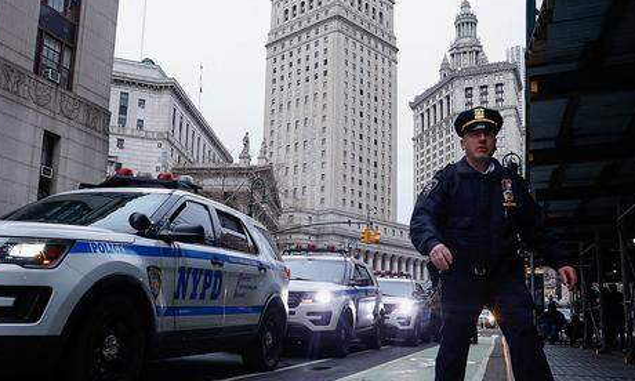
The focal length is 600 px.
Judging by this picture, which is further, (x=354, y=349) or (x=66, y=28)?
(x=66, y=28)

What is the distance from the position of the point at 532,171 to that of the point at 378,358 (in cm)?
420

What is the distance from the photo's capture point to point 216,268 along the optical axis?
6198 mm

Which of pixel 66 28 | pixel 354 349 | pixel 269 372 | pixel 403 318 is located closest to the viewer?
pixel 269 372

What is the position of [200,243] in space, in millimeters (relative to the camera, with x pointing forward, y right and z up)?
(5999, -1190, -542)

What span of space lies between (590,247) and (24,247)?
14855 millimetres

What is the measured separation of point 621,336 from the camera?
50.5 feet

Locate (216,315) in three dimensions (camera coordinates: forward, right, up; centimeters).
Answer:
(617, -107, -131)

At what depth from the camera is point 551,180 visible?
11.3 m

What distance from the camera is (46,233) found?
4.20 m

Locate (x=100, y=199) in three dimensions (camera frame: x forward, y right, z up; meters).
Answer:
(5.56, -2.07, -0.08)

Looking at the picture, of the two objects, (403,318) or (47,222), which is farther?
(403,318)

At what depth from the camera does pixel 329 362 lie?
373 inches

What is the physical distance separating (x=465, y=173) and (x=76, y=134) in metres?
22.9

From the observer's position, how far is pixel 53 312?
404cm

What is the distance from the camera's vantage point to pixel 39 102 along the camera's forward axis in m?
21.9

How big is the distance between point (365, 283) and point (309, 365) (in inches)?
145

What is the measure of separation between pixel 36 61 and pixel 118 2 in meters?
6.40

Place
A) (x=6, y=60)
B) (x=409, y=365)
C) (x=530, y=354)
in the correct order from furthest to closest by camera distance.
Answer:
(x=6, y=60)
(x=409, y=365)
(x=530, y=354)

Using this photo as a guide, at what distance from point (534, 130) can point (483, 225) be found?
5564mm

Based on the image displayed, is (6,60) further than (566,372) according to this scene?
Yes

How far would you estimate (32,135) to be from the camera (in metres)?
21.6

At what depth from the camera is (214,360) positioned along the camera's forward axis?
875 cm
